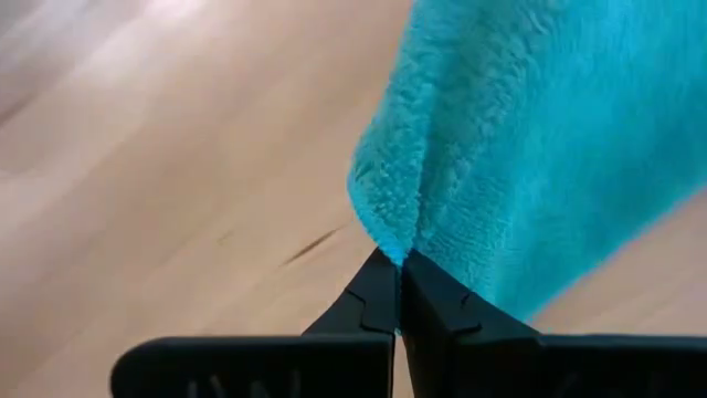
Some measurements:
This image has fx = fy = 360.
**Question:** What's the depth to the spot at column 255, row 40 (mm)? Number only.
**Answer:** 237

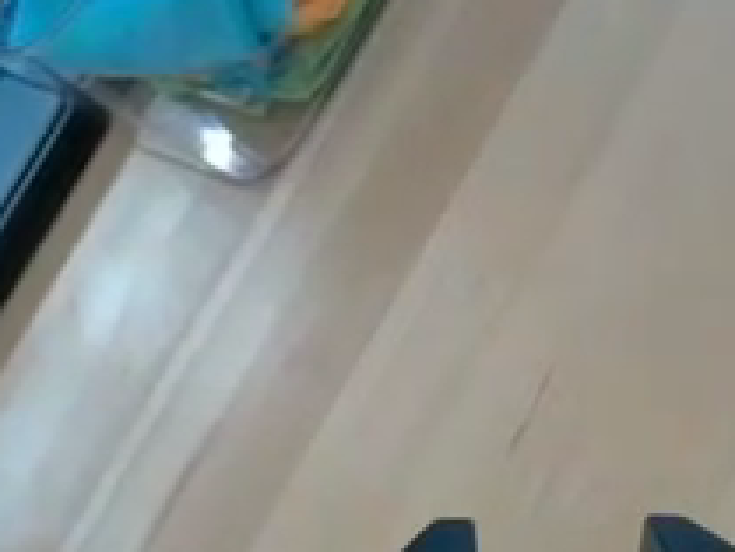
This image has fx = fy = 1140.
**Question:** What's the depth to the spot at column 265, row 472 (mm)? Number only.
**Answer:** 384

